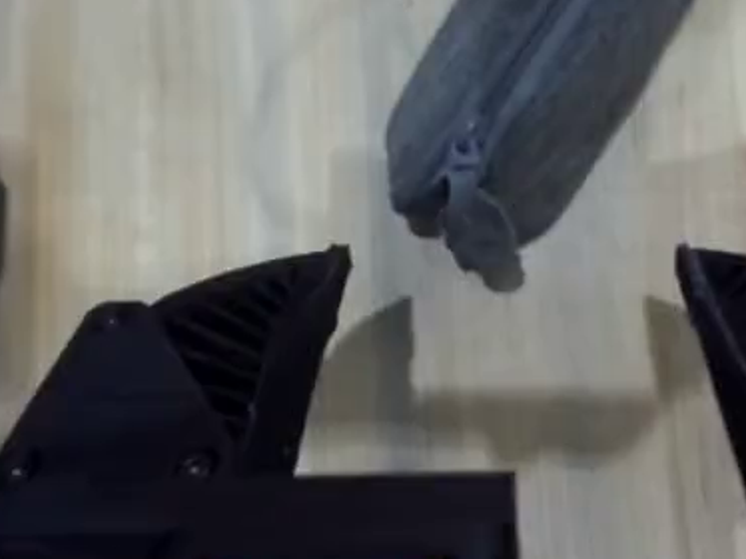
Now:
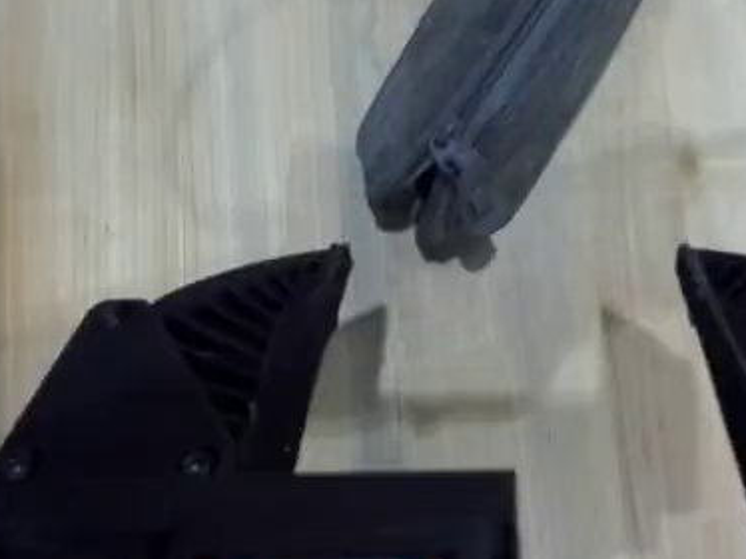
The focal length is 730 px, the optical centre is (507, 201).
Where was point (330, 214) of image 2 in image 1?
[357, 215]
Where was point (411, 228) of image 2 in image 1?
[440, 230]
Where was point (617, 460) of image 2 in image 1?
[670, 496]
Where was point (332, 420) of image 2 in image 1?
[358, 437]
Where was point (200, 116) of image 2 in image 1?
[229, 112]
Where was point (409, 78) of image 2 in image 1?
[435, 68]
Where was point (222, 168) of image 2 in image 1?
[250, 166]
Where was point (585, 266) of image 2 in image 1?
[638, 277]
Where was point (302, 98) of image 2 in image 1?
[333, 92]
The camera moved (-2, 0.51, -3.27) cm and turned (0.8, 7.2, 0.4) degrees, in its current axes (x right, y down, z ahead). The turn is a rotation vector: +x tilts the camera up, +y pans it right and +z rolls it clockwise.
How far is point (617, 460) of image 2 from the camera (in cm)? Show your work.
Same point in image 1: (670, 496)
Lens distortion: small
Corrected for the turn = (670, 496) rotated by (-0.8, -7.2, -0.4) degrees = (579, 501)
Disparity in y = 501 - 460 = 41 px
Pixels from centre = 501 - 201 = 300 px
Depth = (focal length * move down - pixels from centre * move ahead) / disparity = (730 * 0.51 - 300 * (-3.27)) / 41 = (372.3 - (-981)) / 41 = 1353.3 / 41 = 33.0 cm
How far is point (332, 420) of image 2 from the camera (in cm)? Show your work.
Same point in image 1: (358, 437)
Lens distortion: small
Corrected for the turn = (358, 437) rotated by (-0.8, -7.2, -0.4) degrees = (260, 458)
Disparity in x = 260 - 332 = -72 px
Pixels from centre = 260 - 507 = -247 px
Depth = (focal length * move right - pixels from centre * move ahead) / disparity = (730 * (-2) - (-247) * (-3.27)) / (-72) = (-1460 - 807.69) / (-72) = -2267.69 / (-72) = 31.5 cm
